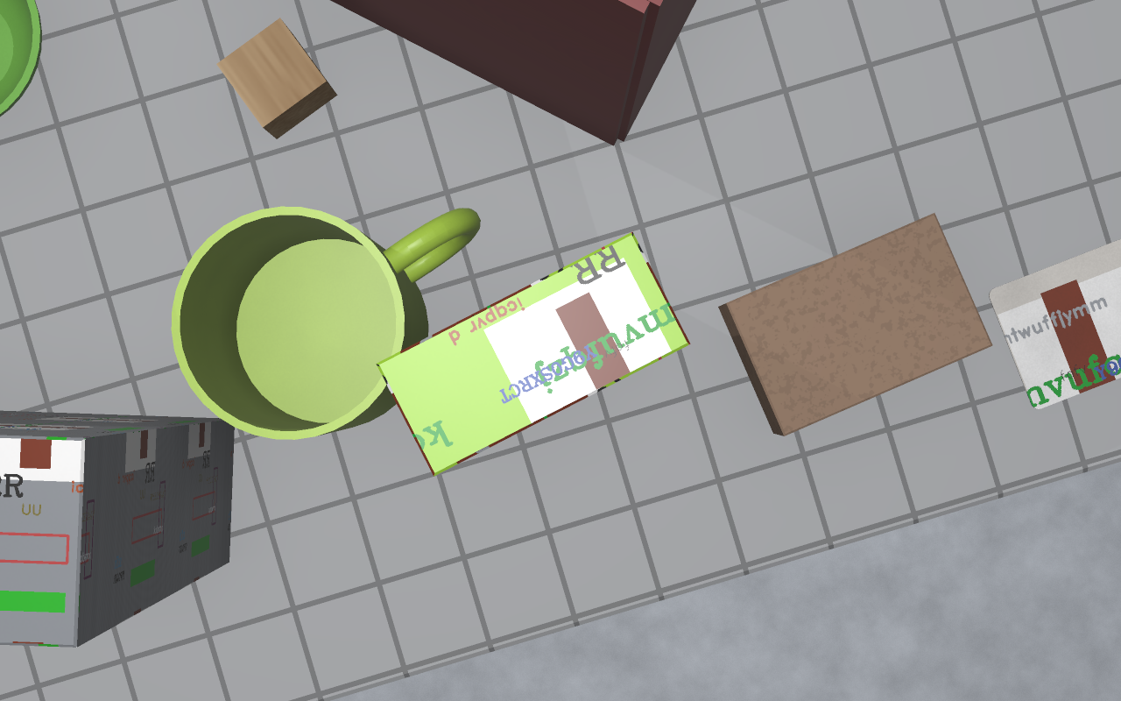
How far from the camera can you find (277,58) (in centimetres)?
63.4

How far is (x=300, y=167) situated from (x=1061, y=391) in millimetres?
332

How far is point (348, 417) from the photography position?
56.1 centimetres

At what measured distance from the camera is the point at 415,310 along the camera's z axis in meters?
0.610

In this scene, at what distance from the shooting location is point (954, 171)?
0.665 meters

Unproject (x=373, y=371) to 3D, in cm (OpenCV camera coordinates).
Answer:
(-7.8, 0.9, 65.9)

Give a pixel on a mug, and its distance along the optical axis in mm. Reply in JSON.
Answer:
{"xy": [304, 317], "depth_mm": 660}

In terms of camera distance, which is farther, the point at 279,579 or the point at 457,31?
the point at 279,579

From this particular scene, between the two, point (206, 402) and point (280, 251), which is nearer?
point (206, 402)

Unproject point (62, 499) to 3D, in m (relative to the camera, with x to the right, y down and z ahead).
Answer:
(-0.142, 0.043, 0.453)

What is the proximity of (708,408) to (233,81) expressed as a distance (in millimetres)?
236

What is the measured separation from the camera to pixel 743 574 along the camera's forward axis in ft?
2.176

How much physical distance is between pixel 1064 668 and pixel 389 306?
109.7cm

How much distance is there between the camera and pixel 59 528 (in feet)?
1.486

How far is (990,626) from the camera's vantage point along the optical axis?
5.064 feet

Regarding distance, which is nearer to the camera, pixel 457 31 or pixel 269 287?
pixel 457 31

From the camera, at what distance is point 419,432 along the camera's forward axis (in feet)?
1.544

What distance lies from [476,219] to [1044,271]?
0.799 ft
